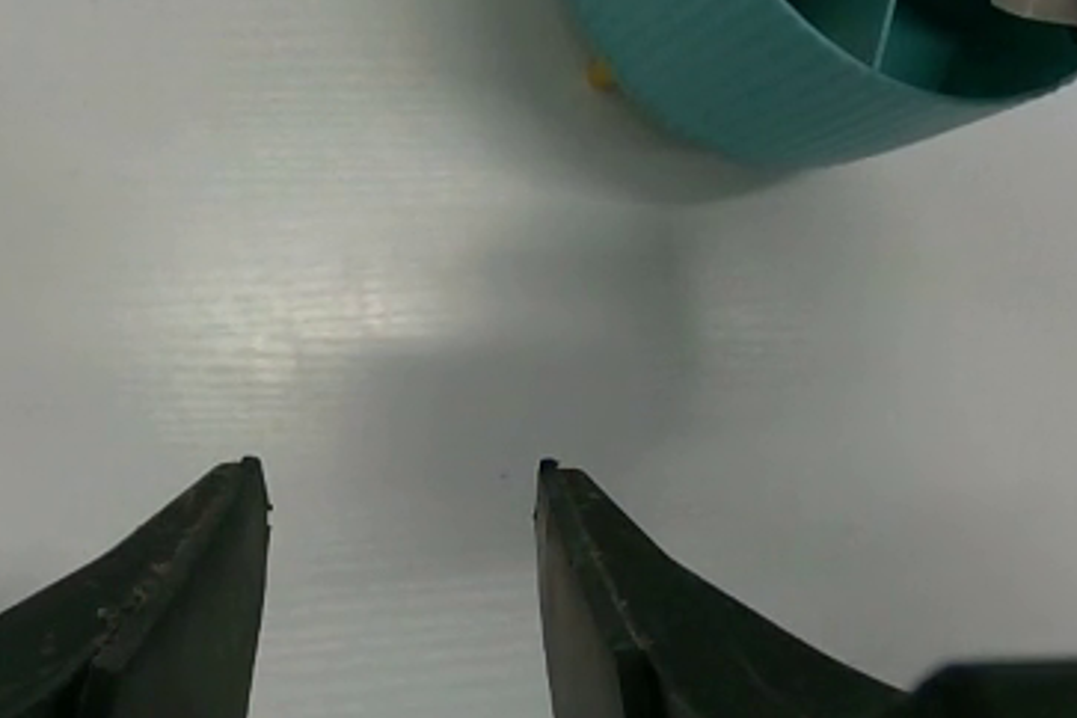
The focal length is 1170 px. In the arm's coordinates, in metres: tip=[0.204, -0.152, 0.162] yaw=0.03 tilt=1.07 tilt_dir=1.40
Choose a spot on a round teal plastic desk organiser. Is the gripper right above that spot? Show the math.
Round teal plastic desk organiser: at (838, 37)
Where the gripper would land: (206, 515)
Error right in the image ~ 0.139 m
Error up in the image ~ 0.116 m
Image right, in the arm's axes = (cos(yaw), sin(yaw)) = (cos(0.03), sin(0.03)) = (1.000, 0.030)
Image up, in the arm's axes = (-sin(yaw), cos(yaw)) = (-0.030, 1.000)
Move = error right * image right + error up * image up = 0.139 * (1.000, 0.030) + 0.116 * (-0.030, 1.000) = (0.136, 0.120) m
Target = tip + move = (0.204, -0.152) + (0.136, 0.120) = (0.340, -0.032) m
Distance to move = sqrt(0.136**2 + 0.120**2) = 0.181 m
Lined up (within 0.02 m)? 0.181 >= 0.02, so no
